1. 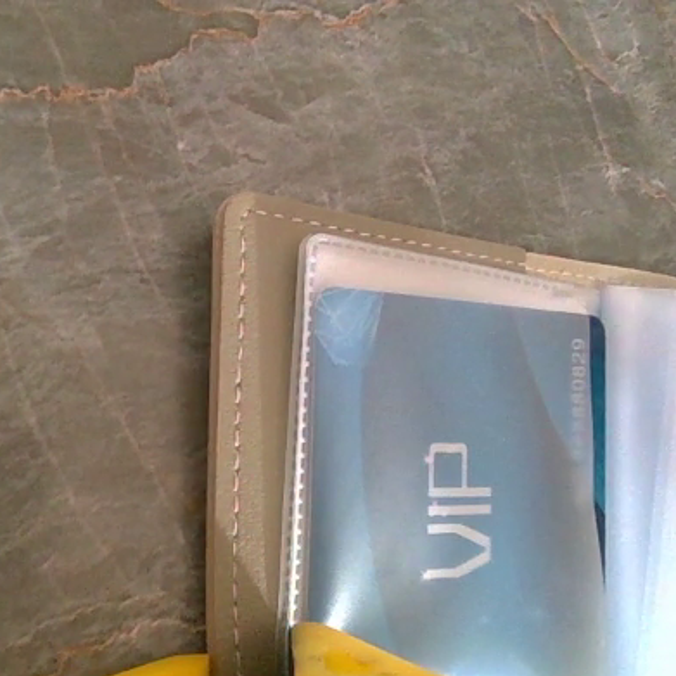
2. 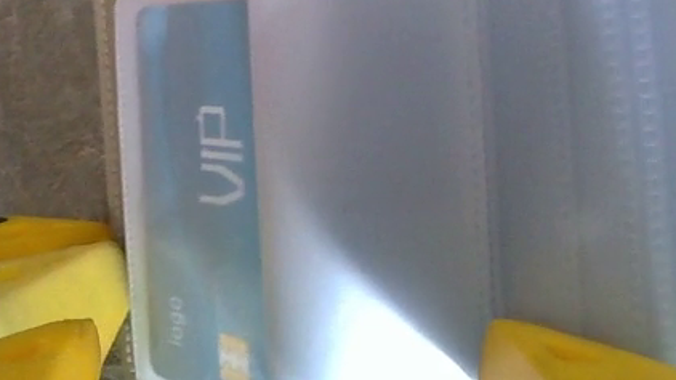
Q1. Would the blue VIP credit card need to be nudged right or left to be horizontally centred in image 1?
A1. left

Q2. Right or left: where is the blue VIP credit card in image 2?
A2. left

